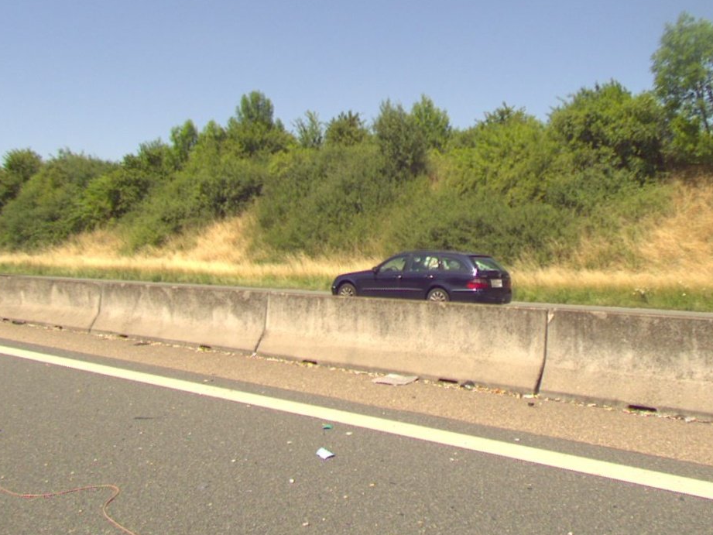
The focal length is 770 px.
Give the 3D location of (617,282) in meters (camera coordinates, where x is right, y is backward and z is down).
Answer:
(8.35, -24.63, 0.47)

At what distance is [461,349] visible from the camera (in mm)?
7980

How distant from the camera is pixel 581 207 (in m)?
31.7

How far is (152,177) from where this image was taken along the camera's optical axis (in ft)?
185

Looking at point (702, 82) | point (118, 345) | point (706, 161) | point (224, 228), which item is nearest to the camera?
point (118, 345)

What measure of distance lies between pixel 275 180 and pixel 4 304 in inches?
1278

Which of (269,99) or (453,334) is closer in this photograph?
(453,334)

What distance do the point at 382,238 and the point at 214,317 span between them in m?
26.5

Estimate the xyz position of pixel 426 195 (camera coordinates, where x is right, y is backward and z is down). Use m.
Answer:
(3.64, -39.95, -3.63)

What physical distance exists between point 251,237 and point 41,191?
88.4 ft

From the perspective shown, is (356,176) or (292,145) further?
(292,145)

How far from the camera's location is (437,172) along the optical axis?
137 ft

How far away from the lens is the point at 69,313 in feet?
43.3

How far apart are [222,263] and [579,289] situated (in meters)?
29.5

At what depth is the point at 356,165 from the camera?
136 feet

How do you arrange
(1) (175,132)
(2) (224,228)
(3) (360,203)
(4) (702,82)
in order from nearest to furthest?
(4) (702,82), (3) (360,203), (2) (224,228), (1) (175,132)

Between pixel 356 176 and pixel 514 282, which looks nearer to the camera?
pixel 514 282

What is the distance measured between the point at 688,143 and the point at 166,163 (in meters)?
47.9

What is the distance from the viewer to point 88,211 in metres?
57.4

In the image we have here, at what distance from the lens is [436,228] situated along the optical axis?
3321 cm

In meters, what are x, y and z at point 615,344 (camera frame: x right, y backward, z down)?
(2.31, -6.88, 0.66)

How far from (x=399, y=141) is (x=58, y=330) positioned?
98.7ft

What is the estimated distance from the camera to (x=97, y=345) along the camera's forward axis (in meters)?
10.9
